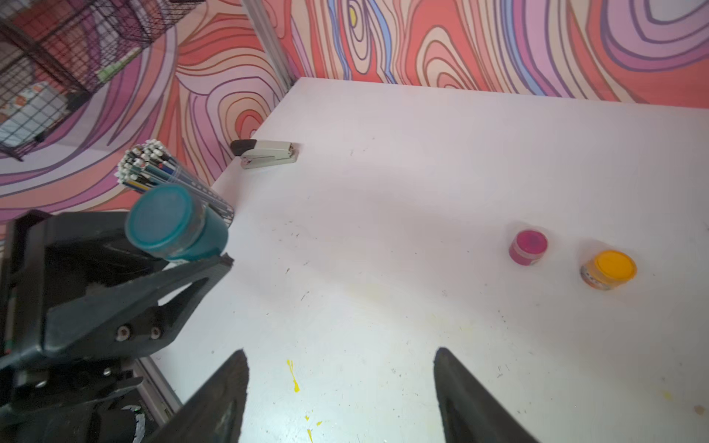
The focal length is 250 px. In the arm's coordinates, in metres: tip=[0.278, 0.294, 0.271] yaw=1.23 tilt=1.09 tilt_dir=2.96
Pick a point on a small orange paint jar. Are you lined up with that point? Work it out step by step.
Small orange paint jar: at (608, 270)
Where the gripper would land, going straight down: (402, 391)
Offset right in the image ≈ 0.231 m
Offset up in the image ≈ 0.101 m
Image right, in the arm's axes = (cos(yaw), sin(yaw)) = (cos(1.23), sin(1.23)) = (0.334, 0.942)
Image up, in the arm's axes = (-sin(yaw), cos(yaw)) = (-0.942, 0.334)
Move = offset right × image right + offset up × image up = 0.231 × (0.334, 0.942) + 0.101 × (-0.942, 0.334) = (-0.018, 0.251) m
Goal = tip + move = (0.278, 0.294) + (-0.018, 0.251) = (0.260, 0.545) m
Distance to move = √((-0.018)² + 0.251²) = 0.252 m
Lined up (within 0.02 m)? 0.252 ≥ 0.02, so no
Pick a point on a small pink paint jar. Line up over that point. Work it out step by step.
Small pink paint jar: at (528, 247)
Where the gripper would land, going straight down: (402, 391)
Offset right in the image ≈ 0.169 m
Offset up in the image ≈ 0.135 m
Image right, in the arm's axes = (cos(yaw), sin(yaw)) = (cos(1.23), sin(1.23)) = (0.334, 0.942)
Image up, in the arm's axes = (-sin(yaw), cos(yaw)) = (-0.942, 0.334)
Move = offset right × image right + offset up × image up = 0.169 × (0.334, 0.942) + 0.135 × (-0.942, 0.334) = (-0.071, 0.204) m
Goal = tip + move = (0.278, 0.294) + (-0.071, 0.204) = (0.207, 0.498) m
Distance to move = √((-0.071)² + 0.204²) = 0.216 m
Already lined up (within 0.02 m)? 0.216 ≥ 0.02, so no
